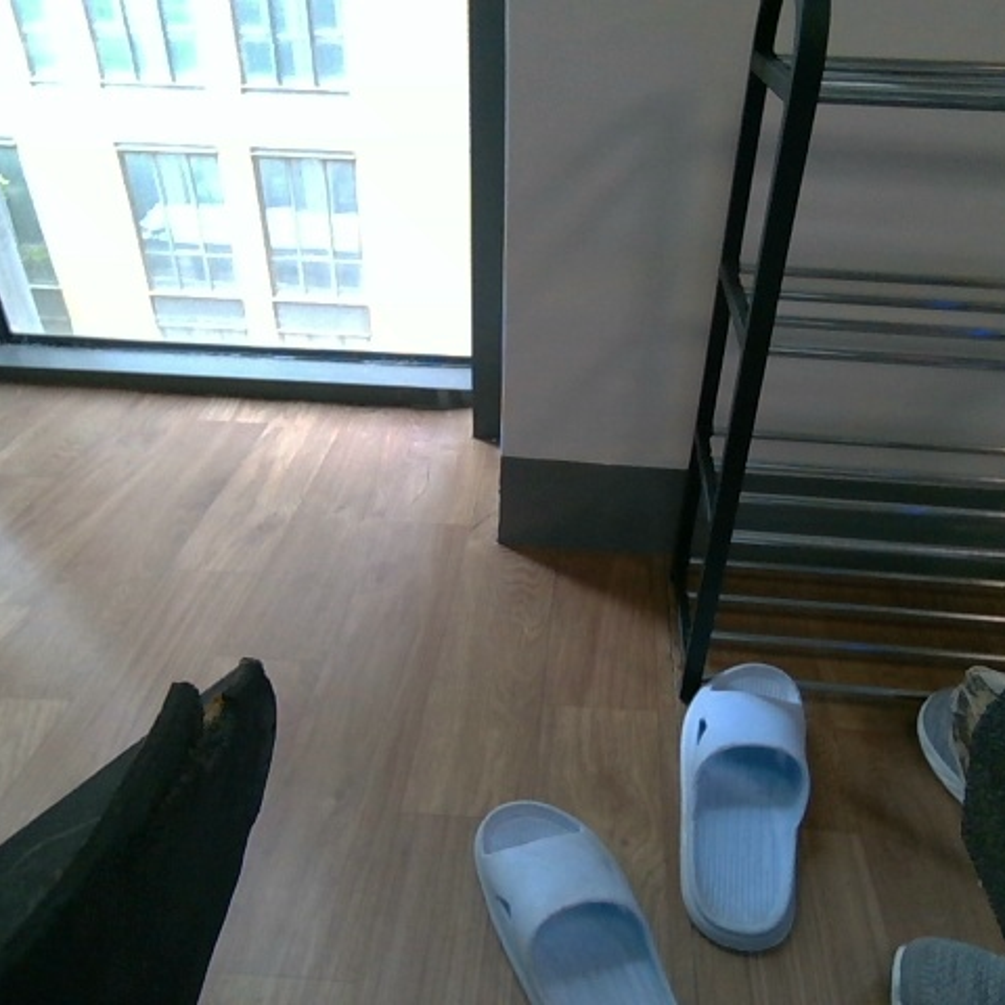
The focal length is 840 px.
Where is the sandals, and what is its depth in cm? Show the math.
Location: (564, 922)
Opposite edges: (501, 939), (629, 888)
Size in pixels = √((629 - 501)² + (939 - 888)²) = 138 px
True size ≈ 9.5 cm
Distance = focal length · true size / size in pixels = 840 · 9.5 / 138 = 57.8 cm
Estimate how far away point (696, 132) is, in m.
0.664
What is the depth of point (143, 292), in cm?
147.7
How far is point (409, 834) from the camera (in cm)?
64.9
